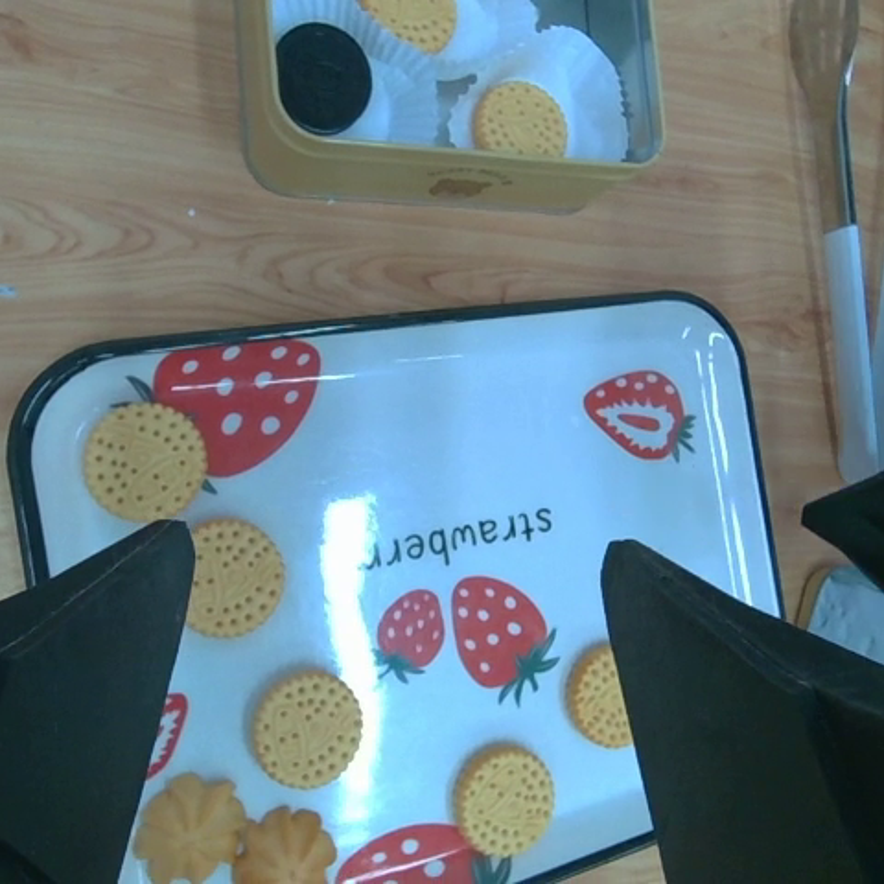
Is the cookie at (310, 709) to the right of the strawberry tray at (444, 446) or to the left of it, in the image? left
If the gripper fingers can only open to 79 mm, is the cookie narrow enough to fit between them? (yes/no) yes
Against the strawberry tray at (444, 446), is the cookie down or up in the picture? down
